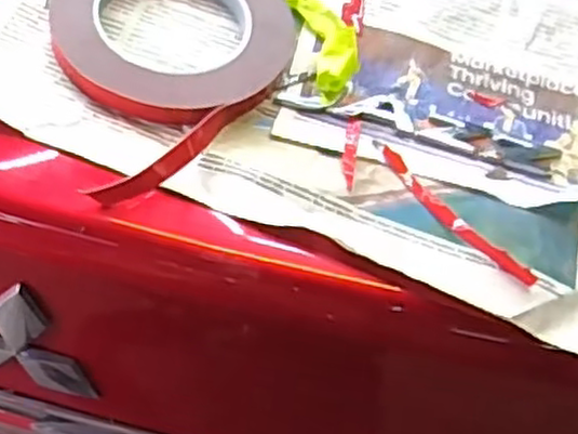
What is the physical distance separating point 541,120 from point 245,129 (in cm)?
16.0

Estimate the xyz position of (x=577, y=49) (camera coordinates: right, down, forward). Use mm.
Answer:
(155, -93, 462)

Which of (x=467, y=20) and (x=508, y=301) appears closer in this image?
(x=508, y=301)

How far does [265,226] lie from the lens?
0.345 meters

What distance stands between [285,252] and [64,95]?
13.0 cm

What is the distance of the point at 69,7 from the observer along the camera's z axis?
377 mm

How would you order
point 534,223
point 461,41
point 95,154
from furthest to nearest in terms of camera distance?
point 461,41, point 534,223, point 95,154

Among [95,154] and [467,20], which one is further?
[467,20]

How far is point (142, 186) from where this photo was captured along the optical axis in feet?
1.102

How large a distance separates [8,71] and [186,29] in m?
0.100

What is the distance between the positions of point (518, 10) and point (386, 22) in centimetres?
8.2

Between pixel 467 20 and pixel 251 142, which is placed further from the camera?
pixel 467 20

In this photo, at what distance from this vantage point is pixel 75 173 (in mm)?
335

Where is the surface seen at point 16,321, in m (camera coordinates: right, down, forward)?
(-0.142, 0.055, 0.382)

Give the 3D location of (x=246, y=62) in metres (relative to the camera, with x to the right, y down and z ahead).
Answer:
(-0.022, -0.078, 0.387)

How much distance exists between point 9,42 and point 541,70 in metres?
0.286

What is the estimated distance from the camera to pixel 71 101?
356 millimetres

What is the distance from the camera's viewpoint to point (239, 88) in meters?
0.380

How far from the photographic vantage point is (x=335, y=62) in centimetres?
39.3

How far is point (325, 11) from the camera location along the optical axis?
0.433 metres

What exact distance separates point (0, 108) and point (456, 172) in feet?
0.720

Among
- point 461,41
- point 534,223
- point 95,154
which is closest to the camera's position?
point 95,154

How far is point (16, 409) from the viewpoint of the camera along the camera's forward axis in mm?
454
